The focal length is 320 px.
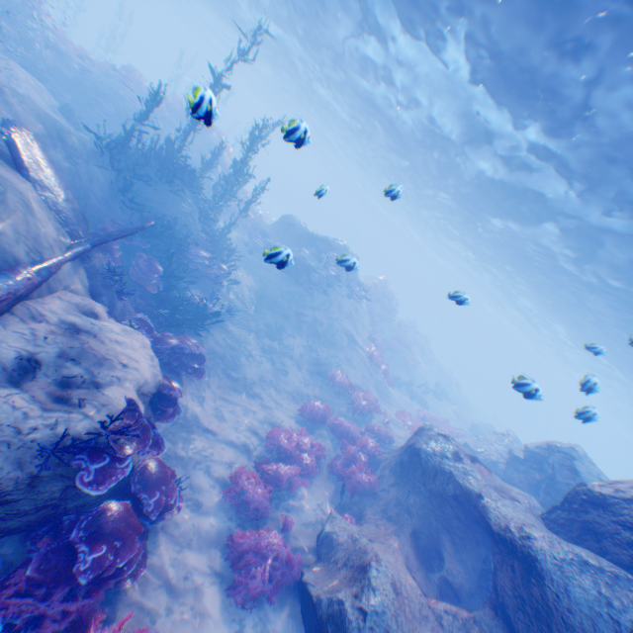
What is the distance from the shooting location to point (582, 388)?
7227 millimetres

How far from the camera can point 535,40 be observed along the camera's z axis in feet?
29.4

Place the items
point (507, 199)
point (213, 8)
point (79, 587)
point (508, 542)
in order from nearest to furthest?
point (79, 587)
point (508, 542)
point (507, 199)
point (213, 8)

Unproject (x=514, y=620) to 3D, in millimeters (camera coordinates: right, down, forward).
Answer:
(3598, 5518, 5742)

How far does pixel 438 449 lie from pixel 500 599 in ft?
12.5

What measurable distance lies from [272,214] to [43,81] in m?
35.0

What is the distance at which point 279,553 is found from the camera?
705 cm

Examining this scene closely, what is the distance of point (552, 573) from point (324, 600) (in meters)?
4.04

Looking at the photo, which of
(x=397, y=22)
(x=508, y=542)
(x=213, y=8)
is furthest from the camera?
(x=213, y=8)

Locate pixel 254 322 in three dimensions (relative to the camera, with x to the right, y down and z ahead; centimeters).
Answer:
(-300, 31, 1538)

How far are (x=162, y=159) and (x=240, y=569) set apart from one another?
14038mm

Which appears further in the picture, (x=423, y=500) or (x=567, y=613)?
(x=423, y=500)

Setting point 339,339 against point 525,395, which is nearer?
point 525,395

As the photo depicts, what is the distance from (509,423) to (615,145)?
65575 millimetres

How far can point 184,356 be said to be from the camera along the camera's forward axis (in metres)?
9.62

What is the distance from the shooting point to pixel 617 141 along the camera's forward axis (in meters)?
9.63

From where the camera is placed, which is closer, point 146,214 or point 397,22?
point 146,214

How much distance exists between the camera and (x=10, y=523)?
4410 mm

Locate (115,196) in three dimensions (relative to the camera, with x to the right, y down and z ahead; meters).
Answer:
(-6.88, -4.11, 10.81)

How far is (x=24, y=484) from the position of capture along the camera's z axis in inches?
168

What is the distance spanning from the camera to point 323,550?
771cm

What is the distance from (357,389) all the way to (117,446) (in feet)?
43.7

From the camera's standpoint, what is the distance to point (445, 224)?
3225 cm
